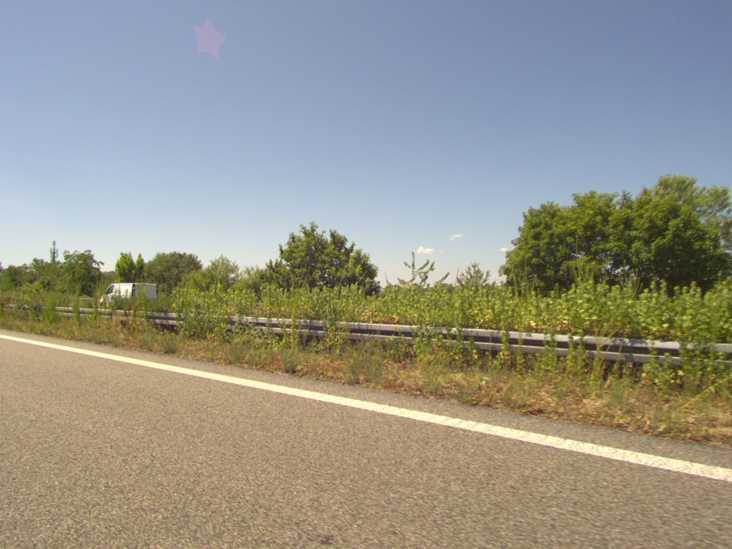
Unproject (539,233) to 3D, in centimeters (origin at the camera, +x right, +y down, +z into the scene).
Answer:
(1024, -240, 3091)

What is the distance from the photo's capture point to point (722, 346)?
20.0 ft

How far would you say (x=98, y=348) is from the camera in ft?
35.8

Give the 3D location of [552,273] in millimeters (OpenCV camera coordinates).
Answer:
(10514, -75, 29582)

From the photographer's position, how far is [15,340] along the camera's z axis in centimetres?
1274

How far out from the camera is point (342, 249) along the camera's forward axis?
152ft

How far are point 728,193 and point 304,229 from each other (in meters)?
29.6

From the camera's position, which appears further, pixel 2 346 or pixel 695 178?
pixel 695 178

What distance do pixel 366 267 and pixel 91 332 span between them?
33.3 meters

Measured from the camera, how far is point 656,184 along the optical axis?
35564 millimetres

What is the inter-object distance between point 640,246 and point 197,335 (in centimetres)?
2423

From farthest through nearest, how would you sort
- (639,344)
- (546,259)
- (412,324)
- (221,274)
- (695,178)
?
(221,274)
(695,178)
(546,259)
(412,324)
(639,344)

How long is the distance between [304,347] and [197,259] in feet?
174

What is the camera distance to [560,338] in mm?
6913

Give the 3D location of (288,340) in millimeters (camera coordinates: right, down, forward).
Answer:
(-1585, 1309, 10024)

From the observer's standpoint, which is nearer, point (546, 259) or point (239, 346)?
point (239, 346)

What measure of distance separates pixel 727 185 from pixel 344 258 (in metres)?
27.1

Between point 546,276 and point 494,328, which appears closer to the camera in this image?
point 494,328

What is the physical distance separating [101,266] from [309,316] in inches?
2900

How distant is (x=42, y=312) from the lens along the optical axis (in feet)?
58.4

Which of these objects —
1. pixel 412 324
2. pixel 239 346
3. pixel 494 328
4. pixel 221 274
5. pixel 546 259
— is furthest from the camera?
pixel 221 274

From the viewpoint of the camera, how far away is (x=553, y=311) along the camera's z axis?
785 centimetres

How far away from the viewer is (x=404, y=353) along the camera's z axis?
29.6 feet
